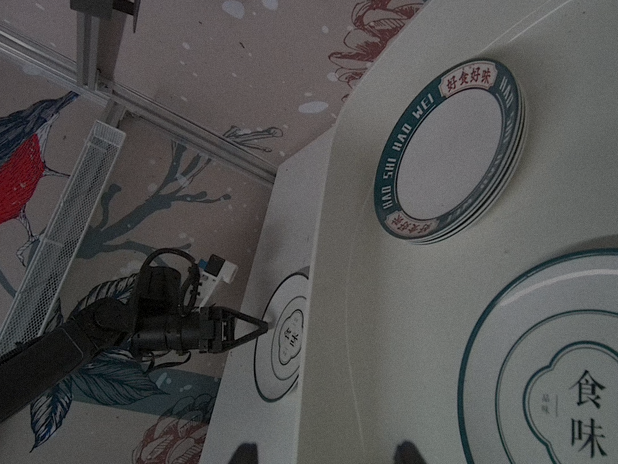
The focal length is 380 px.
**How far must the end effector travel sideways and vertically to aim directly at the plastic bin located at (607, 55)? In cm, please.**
22.8 centimeters right, 7.5 centimeters up

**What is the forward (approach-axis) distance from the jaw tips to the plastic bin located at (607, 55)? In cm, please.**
26.8 centimeters

